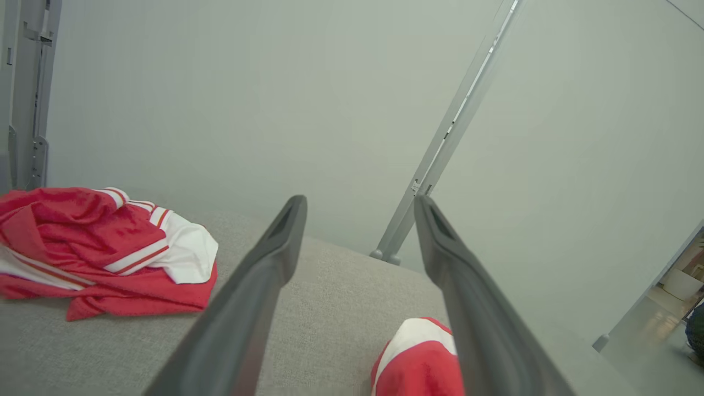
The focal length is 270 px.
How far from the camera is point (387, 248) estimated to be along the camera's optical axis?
0.880m

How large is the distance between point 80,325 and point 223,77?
0.606 meters

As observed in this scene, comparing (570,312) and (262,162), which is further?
(570,312)

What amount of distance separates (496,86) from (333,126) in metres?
0.454

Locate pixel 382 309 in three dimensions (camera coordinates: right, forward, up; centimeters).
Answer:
(4.6, 39.8, -18.0)

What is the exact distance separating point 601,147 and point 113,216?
1160mm

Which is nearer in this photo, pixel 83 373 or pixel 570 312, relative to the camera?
pixel 83 373

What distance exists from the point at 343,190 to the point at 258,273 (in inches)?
28.49

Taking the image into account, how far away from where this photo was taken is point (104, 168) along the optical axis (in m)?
0.712

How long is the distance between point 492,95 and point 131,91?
941mm

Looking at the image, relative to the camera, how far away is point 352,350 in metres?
0.311

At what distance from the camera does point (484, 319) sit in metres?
0.061

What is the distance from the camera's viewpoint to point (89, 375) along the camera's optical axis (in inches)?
7.60

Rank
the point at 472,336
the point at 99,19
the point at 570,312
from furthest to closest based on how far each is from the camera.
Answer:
the point at 570,312
the point at 99,19
the point at 472,336

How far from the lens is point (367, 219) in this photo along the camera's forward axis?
0.834m

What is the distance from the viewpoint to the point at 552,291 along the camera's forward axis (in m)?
0.993

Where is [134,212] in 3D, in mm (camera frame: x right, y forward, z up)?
(-230, 278, -25)

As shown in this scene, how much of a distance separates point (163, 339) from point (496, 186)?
0.870 m

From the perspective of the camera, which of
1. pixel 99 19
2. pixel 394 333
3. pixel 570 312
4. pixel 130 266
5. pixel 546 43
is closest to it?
pixel 130 266

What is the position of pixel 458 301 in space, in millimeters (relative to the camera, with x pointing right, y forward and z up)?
(28, 69, -29)

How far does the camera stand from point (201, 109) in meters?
0.687

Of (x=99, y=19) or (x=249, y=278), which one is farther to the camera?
(x=99, y=19)

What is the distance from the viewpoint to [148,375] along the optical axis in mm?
210
